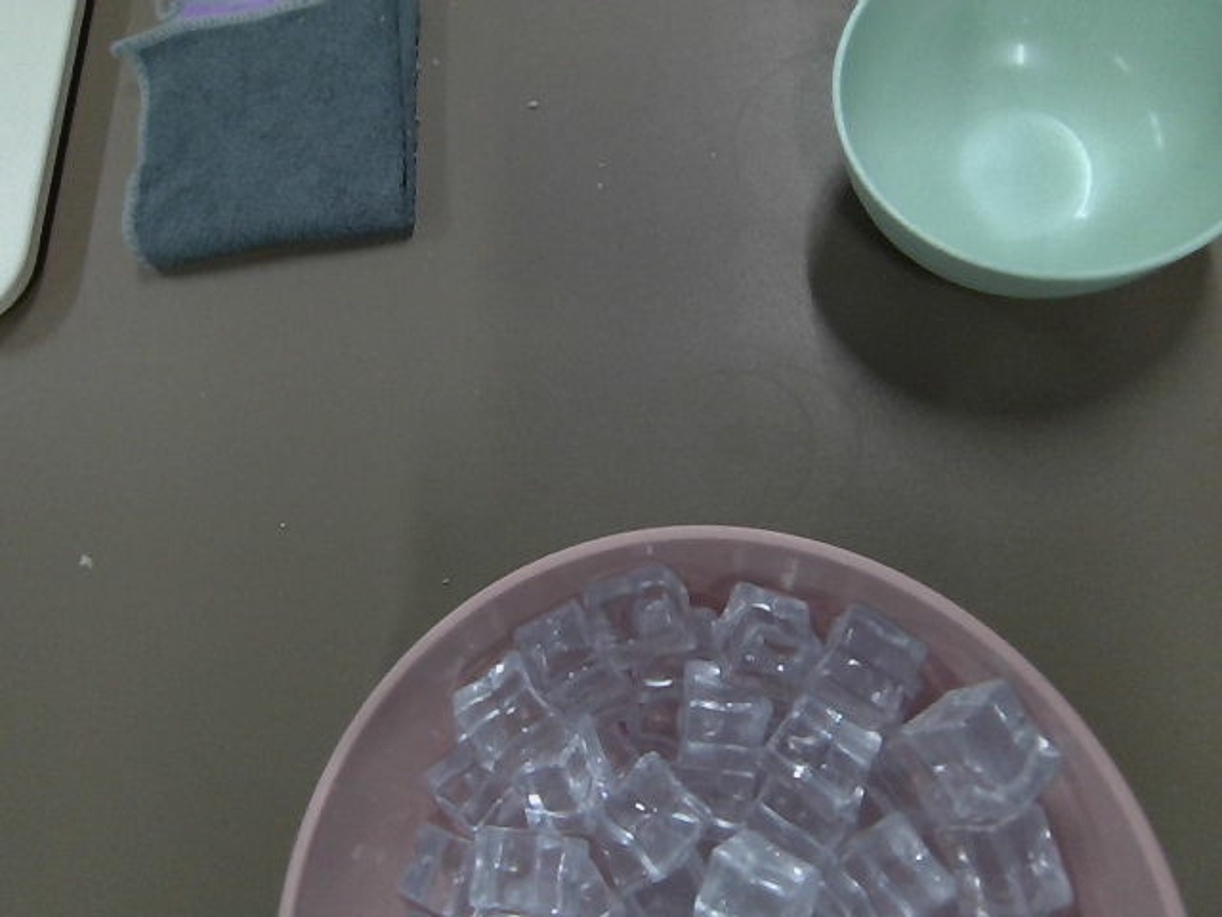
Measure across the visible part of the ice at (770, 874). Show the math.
Actual size ≈ 2.9 cm
Opposite edges: (705, 874), (818, 874)
Size in the image = 818 - 705 = 113 px
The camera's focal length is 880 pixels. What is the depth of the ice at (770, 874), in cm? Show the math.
Distance from the camera = focal length × actual size / size in the image = 880 × 2.9 / 113 = 22.6 cm
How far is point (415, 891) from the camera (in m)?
0.242
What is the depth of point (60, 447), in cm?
36.3
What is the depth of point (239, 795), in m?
0.316
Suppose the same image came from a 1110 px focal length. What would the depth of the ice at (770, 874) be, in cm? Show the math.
Distance from the camera = focal length × actual size / size in the image = 1110 × 2.9 / 113 = 28.5 cm
